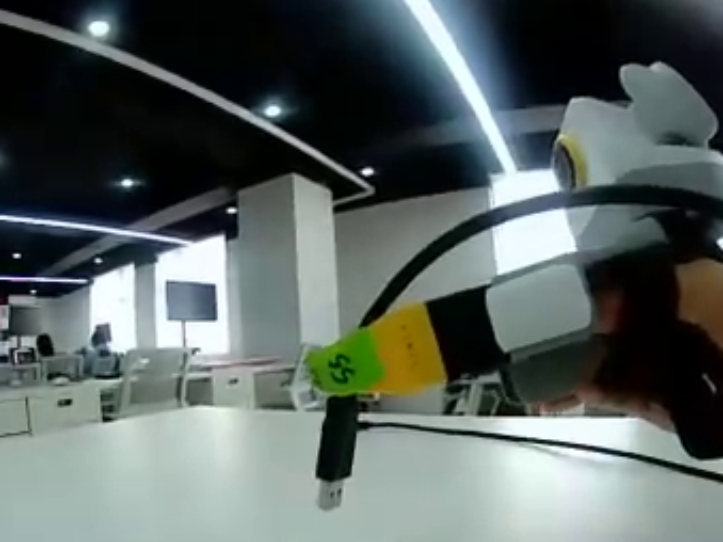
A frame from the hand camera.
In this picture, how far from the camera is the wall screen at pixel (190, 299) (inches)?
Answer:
Estimated at 151.0 in.
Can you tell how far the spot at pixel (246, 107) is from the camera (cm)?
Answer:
The spot at pixel (246, 107) sits about 326.8 cm away.
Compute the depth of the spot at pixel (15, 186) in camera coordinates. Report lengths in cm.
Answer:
Estimated at 364.6 cm.
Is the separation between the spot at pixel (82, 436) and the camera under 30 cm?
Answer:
no
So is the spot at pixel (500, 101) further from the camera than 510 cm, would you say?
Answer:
no
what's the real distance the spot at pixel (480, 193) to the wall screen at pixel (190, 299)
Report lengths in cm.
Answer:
Close to 328.1 cm.
